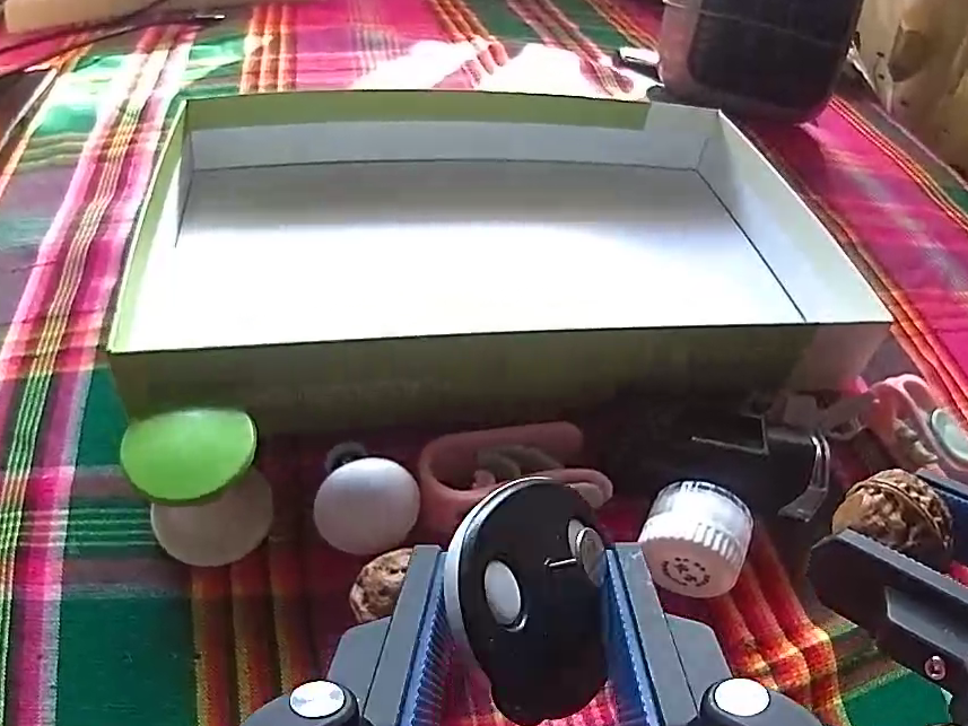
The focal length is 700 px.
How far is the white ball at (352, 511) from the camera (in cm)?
16.9
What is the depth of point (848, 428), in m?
0.226
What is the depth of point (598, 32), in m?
0.466
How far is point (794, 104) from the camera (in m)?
0.384
